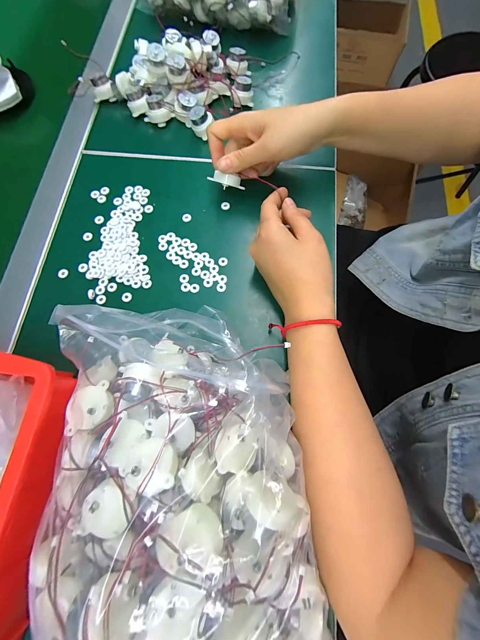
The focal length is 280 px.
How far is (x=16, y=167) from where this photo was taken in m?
0.460

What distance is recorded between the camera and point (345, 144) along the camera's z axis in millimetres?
312

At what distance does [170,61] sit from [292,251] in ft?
1.041

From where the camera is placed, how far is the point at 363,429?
22.9 centimetres

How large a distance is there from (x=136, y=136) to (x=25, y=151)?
21.7cm

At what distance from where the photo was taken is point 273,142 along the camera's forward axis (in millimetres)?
279

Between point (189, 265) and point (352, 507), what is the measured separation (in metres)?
0.274

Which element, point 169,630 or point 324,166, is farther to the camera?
point 324,166

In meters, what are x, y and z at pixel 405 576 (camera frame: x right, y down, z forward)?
(0.110, 0.169, 0.194)

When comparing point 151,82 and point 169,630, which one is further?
point 151,82

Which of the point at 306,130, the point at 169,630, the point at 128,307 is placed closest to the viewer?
the point at 169,630

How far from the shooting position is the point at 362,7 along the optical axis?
3.194ft

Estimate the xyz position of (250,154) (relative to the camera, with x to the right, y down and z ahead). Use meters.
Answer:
(0.012, -0.179, 0.288)

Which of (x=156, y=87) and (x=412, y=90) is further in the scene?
(x=156, y=87)

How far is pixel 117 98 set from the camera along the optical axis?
393 millimetres

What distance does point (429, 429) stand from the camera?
24.9cm

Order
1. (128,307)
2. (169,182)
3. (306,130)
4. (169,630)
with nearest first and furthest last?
(169,630) → (306,130) → (128,307) → (169,182)

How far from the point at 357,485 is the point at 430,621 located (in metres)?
0.075

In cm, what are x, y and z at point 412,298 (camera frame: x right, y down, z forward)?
(20.3, -2.6, 31.9)

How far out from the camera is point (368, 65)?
1034mm

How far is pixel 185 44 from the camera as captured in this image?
0.361 meters

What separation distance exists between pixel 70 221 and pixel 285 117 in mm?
283

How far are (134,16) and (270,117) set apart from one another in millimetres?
368
